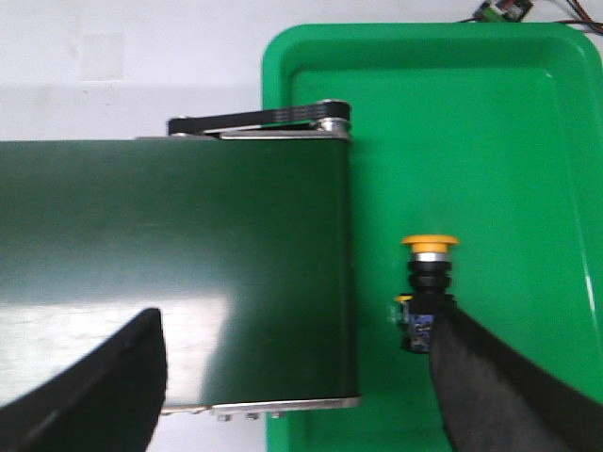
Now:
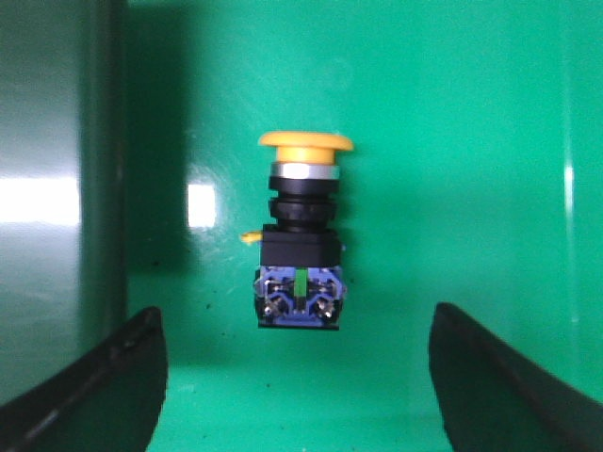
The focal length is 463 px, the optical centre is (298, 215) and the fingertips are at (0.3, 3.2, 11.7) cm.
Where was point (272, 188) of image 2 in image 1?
[410, 269]
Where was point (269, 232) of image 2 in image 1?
[416, 293]
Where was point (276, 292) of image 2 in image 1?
[421, 331]
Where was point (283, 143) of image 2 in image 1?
[420, 241]
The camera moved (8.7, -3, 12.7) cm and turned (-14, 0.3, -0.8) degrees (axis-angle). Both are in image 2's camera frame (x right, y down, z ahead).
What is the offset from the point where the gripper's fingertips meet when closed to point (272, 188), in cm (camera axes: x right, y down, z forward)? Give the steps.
Same point in image 1: (410, 269)
Lens distortion: small
Without the rotation = (410, 269) rotated by (14, -0.3, 0.8) degrees = (408, 157)
Disparity in x = 408 - 272 = 136 px
Pixels from centre = 408 - 298 = 110 px
Depth = (focal length × move right - pixels from centre × move ahead) / disparity = (463 × 8.7 - 110 × 12.7) / 136 = (4028.1 - 1397) / 136 = 2631.1 / 136 = 19.3 cm
Right of the camera = (x - centre x) × depth / focal length = (272 - 298) × 19.3 / 463 = -1.1 cm
Down from the camera = (y - centre y) × depth / focal length = (188 - 215) × 19.3 / 463 = -1.1 cm
From the fingertips = (right, down, depth) - fingertips = (-1.1, -1.1, 19.3) - (0.3, 3.2, 11.7) = (-1.4, -4.3, 7.6) cm
Between the fingers? no
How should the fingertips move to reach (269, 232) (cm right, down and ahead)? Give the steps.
Same point in image 1: (416, 293)
Lens distortion: small
Without the rotation = (416, 293) rotated by (14, -0.3, 0.8) degrees = (412, 181)
Disparity in x = 412 - 269 = 143 px
Pixels from centre = 412 - 298 = 114 px
Depth = (focal length × move right - pixels from centre × move ahead) / disparity = (463 × 8.7 - 114 × 12.7) / 143 = (4028.1 - 1447.8) / 143 = 2580.3 / 143 = 18.0 cm
Right of the camera = (x - centre x) × depth / focal length = (269 - 298) × 18.0 / 463 = -1.1 cm
Down from the camera = (y - centre y) × depth / focal length = (232 - 215) × 18.0 / 463 = 0.7 cm
From the fingertips = (right, down, depth) - fingertips = (-1.1, 0.7, 18.0) - (0.3, 3.2, 11.7) = (-1.4, -2.5, 6.3) cm
Between the fingers? no
